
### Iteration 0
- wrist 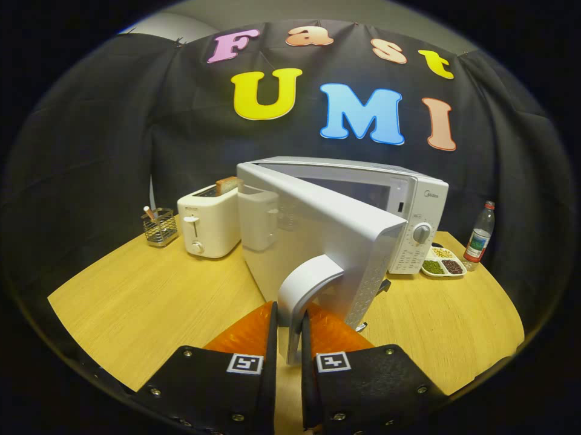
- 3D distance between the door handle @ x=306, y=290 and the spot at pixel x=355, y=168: 0.282 meters
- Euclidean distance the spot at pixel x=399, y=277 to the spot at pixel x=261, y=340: 0.400 meters

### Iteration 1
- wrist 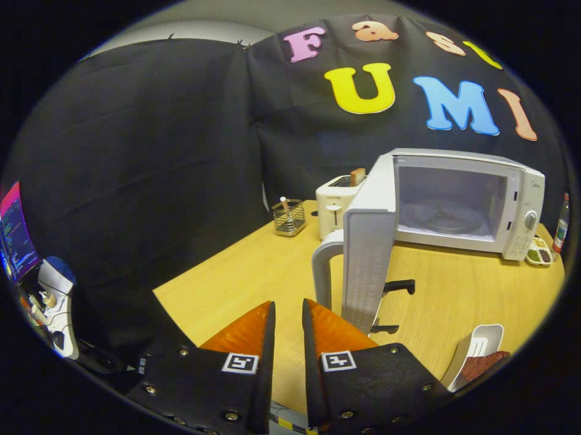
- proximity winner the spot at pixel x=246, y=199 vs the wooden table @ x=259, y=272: The wooden table @ x=259, y=272
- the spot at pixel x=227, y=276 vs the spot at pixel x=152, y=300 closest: The spot at pixel x=227, y=276
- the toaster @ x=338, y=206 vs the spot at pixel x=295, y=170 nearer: The toaster @ x=338, y=206

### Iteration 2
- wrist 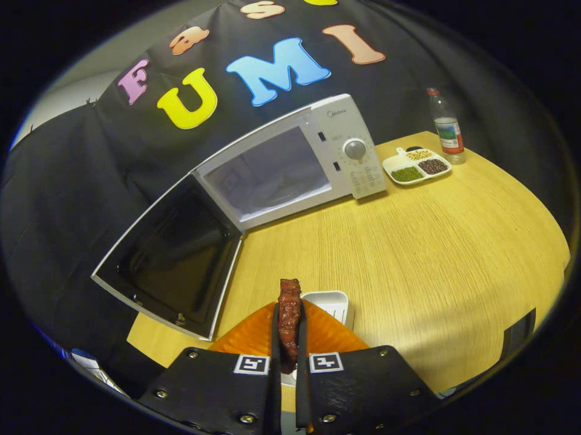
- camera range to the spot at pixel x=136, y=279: 0.208 meters
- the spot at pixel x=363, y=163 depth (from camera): 0.346 meters
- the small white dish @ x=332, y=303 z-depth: 0.244 meters

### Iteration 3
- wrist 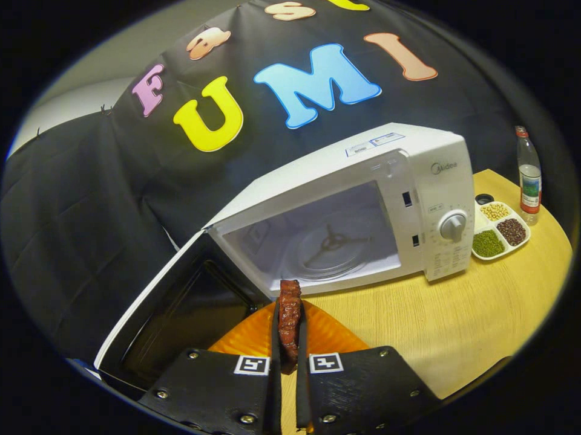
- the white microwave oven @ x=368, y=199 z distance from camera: 0.463 meters

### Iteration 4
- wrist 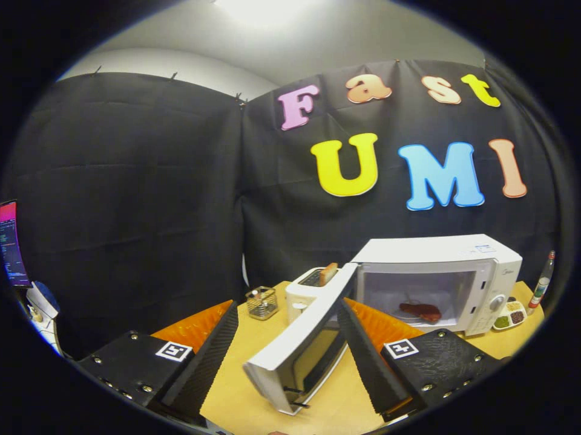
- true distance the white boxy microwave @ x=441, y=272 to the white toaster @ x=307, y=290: 0.303 meters
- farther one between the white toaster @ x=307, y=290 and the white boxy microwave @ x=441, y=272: The white toaster
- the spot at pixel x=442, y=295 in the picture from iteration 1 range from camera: 0.250 meters
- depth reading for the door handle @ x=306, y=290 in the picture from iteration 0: 0.108 meters
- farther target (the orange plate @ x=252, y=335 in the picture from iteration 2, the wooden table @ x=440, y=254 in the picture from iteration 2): The wooden table
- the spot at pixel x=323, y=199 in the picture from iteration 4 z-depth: 0.882 meters
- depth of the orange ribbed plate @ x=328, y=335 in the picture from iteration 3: 0.086 meters
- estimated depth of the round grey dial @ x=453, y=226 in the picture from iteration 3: 0.172 meters
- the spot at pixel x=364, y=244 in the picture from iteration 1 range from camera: 0.102 meters
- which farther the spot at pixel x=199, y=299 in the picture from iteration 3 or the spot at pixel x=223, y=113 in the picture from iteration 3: The spot at pixel x=223, y=113 in the picture from iteration 3
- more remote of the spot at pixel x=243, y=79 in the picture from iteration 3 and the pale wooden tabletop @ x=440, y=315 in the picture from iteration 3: The spot at pixel x=243, y=79 in the picture from iteration 3
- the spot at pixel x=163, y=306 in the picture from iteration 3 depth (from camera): 0.182 meters
